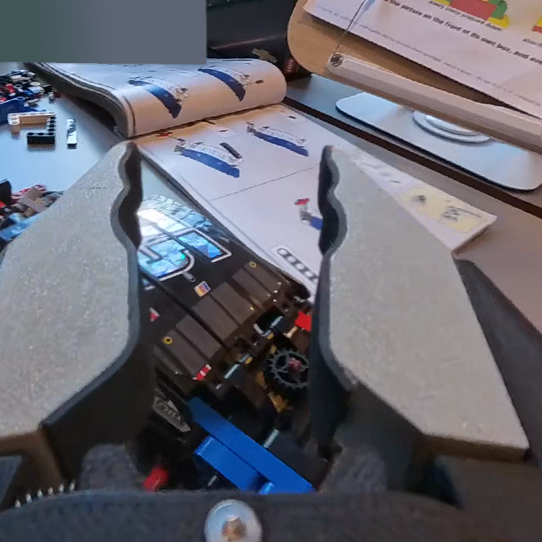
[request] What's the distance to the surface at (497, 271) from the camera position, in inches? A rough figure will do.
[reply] About 14 inches.
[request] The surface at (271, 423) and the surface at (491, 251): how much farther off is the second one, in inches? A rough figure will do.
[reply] 8 inches more distance.
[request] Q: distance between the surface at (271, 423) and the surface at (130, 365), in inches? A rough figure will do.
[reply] The distance is about 5 inches.
